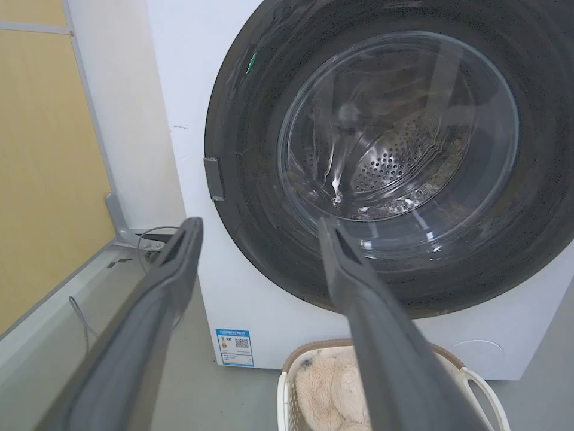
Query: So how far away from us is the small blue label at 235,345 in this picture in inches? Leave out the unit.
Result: 23.7
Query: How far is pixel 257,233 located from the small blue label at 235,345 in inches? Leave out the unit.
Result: 11.6
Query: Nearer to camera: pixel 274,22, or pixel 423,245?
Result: pixel 274,22
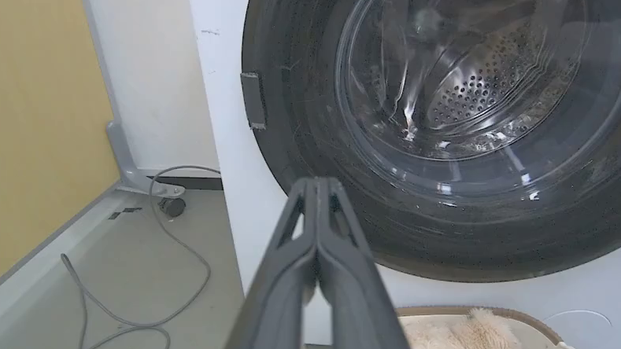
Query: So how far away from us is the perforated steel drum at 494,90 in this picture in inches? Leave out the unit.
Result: 17.5
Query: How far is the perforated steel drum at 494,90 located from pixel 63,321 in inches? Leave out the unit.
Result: 35.3
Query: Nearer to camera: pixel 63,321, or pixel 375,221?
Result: pixel 375,221
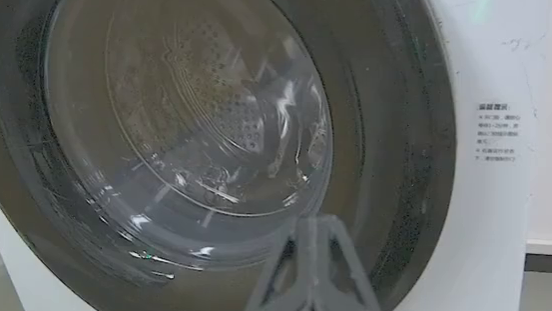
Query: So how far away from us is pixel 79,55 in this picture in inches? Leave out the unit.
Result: 20.0
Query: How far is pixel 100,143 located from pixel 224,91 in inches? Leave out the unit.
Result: 6.6
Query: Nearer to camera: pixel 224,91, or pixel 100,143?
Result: pixel 224,91
